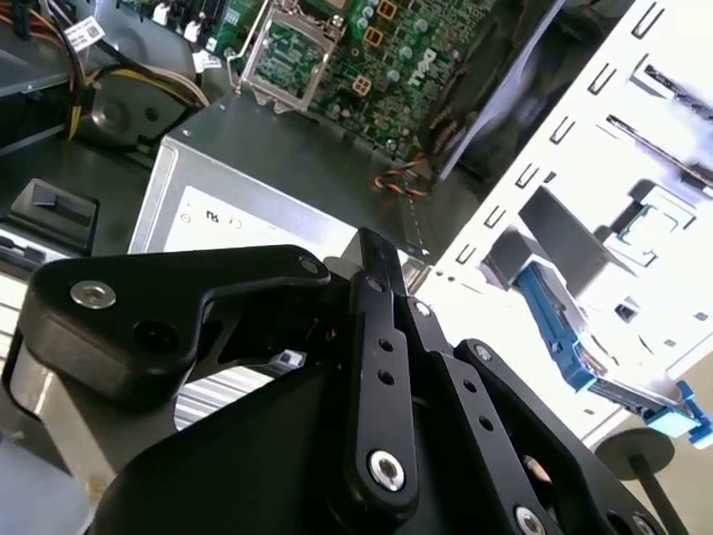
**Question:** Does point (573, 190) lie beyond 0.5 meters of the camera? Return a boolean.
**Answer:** False

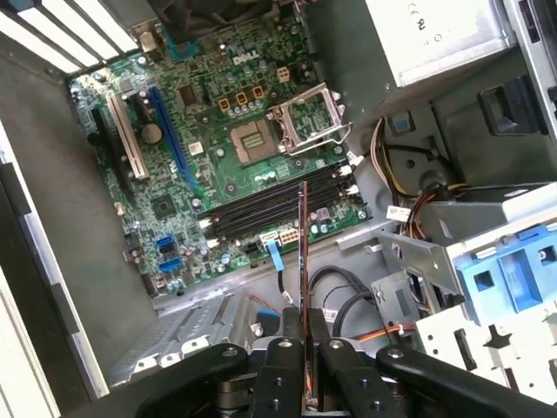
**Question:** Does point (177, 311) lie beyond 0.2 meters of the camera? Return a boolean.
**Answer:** True

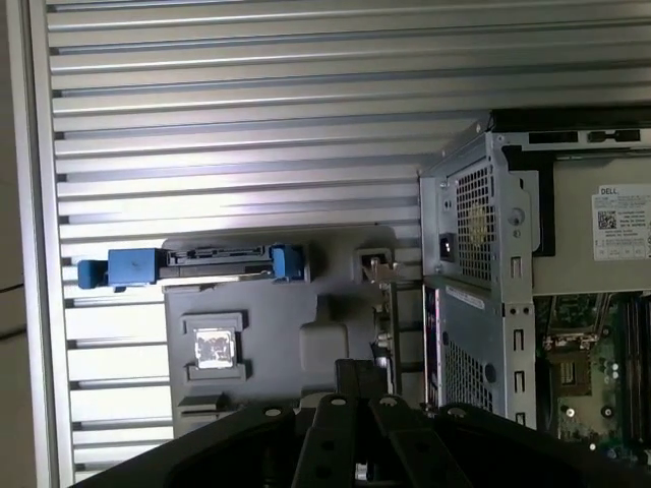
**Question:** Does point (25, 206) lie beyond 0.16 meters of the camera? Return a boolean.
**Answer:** True

